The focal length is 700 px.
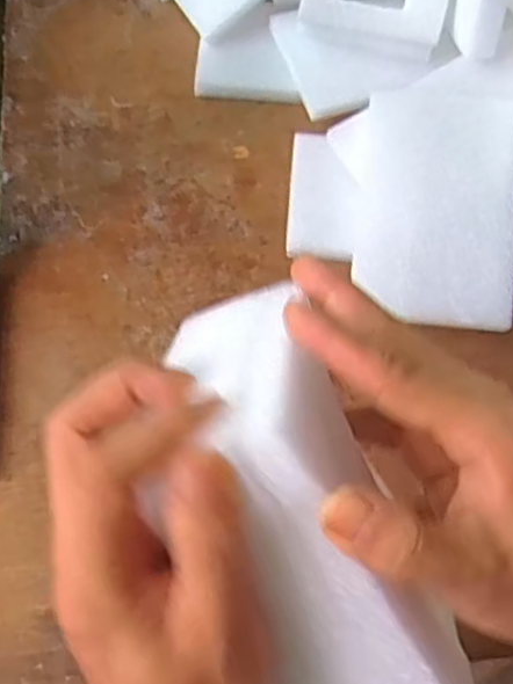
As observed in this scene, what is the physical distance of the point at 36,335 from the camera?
490 mm

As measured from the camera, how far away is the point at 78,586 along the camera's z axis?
0.213 metres

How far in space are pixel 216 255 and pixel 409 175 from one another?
152 millimetres

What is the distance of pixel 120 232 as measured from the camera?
535 mm

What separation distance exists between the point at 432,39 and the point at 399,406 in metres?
0.414

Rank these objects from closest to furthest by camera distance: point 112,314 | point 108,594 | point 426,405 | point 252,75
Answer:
point 108,594 → point 426,405 → point 112,314 → point 252,75

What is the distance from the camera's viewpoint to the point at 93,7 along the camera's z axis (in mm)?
634

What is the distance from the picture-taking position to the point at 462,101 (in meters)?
0.525

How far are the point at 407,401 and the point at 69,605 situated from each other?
12.8 centimetres

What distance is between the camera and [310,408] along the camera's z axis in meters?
0.241

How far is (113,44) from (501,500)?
53.9 cm

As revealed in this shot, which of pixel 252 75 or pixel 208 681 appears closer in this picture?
pixel 208 681

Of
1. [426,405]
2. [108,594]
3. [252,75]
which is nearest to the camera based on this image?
[108,594]

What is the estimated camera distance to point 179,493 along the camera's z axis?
0.697 feet

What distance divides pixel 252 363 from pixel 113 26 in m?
0.495

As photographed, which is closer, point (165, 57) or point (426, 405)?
point (426, 405)

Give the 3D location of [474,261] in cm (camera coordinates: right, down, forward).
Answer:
(15.0, -5.6, 49.3)

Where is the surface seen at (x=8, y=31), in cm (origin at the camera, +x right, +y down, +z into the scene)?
(-22.1, -27.7, 62.0)

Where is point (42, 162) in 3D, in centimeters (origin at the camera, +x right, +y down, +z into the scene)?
(-17.2, -14.4, 55.9)

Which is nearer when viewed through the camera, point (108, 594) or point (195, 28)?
point (108, 594)

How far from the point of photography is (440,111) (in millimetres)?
525

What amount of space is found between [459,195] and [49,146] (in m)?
0.323

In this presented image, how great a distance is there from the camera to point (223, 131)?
0.581m
